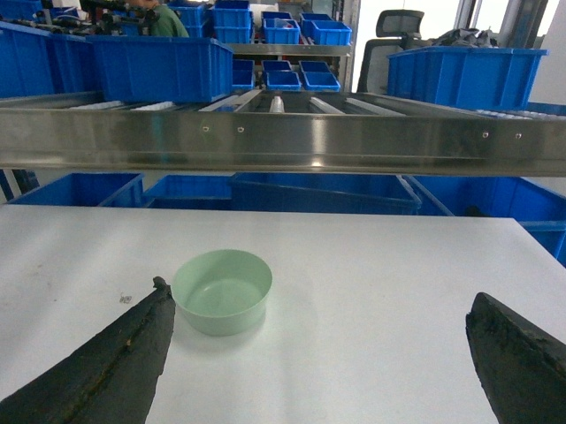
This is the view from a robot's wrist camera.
depth reading for the green bowl (centimetres) = 46.6
the green bowl lateral offset from jaws (centimetres; positive means left) = 10.3
